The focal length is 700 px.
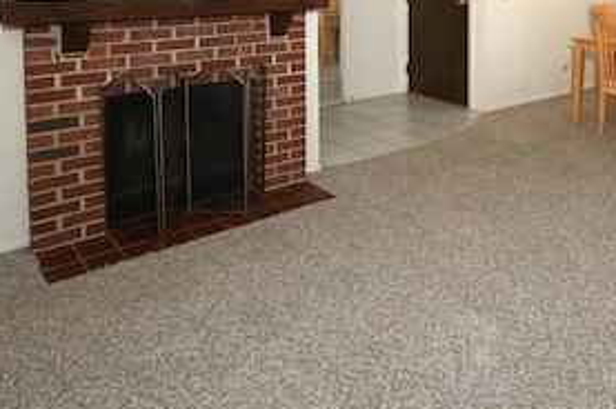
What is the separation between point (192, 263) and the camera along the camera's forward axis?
10.9ft

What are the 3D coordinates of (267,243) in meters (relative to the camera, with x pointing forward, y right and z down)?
(3.49, -0.17, 0.17)

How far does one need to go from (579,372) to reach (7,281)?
7.74ft

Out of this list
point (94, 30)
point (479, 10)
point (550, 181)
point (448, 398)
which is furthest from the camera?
point (479, 10)

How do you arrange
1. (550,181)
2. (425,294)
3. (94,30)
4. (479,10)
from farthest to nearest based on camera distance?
(479,10) > (550,181) > (94,30) > (425,294)

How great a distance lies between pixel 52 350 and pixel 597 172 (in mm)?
3132

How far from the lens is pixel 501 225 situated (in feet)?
11.4

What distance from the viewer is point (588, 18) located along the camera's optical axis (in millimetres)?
6541

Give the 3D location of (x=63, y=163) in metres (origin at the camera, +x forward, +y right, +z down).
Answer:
(3.53, -1.11, -0.22)

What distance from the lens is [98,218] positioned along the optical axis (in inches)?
145

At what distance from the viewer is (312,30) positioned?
14.0ft

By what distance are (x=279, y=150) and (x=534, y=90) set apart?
10.7ft

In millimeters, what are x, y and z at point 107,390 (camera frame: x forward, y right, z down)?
(2430, -591, 554)

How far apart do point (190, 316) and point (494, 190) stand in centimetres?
196

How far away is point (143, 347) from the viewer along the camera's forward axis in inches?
105

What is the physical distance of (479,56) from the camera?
5.95 metres

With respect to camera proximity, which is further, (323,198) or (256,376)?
(323,198)

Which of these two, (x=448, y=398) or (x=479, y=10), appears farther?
(x=479, y=10)

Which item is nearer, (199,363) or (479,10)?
(199,363)

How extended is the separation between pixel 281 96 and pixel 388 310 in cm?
180

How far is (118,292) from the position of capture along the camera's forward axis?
3.11 meters

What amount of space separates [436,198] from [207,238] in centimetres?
124

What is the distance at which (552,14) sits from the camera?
6.25m
